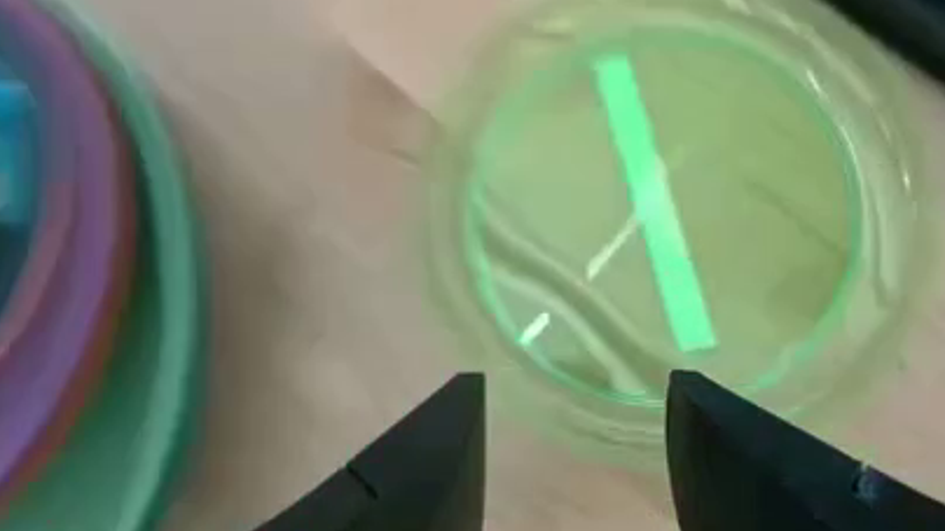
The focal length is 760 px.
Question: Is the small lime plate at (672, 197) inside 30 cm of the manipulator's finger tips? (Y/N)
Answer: Y

